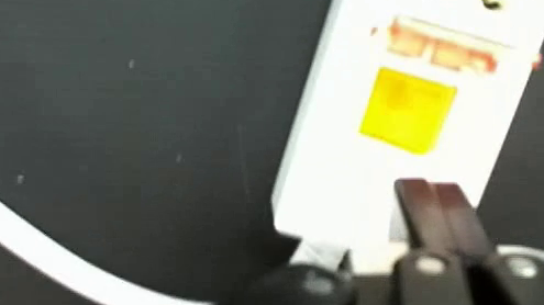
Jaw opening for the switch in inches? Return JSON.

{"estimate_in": 0.8}

